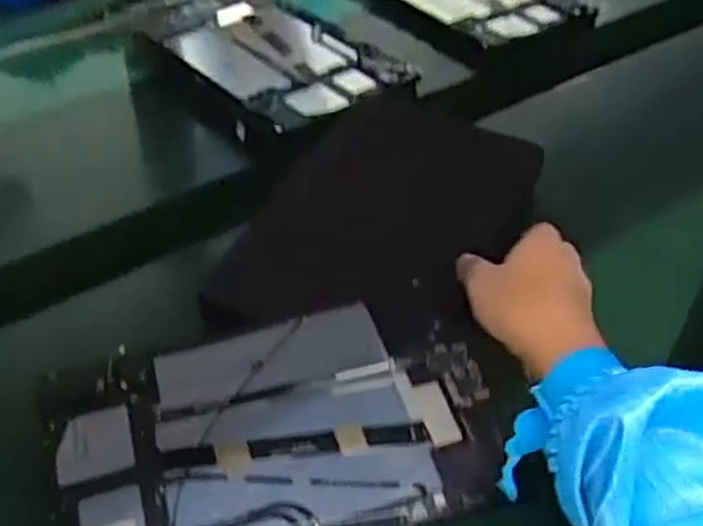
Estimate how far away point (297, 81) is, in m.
0.70
